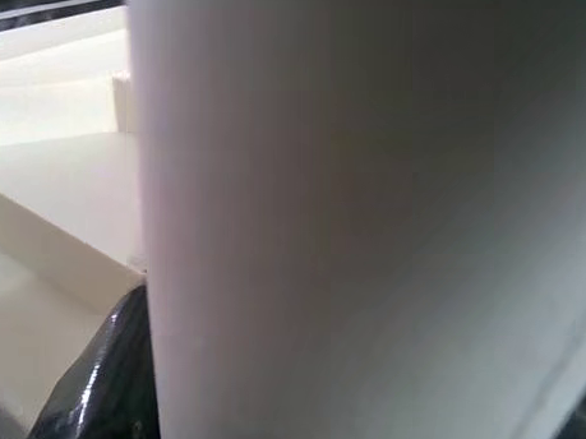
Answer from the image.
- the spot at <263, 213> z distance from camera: 47 millimetres
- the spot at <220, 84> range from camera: 45 millimetres
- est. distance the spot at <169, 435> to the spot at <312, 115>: 41 millimetres
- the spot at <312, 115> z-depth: 43 millimetres
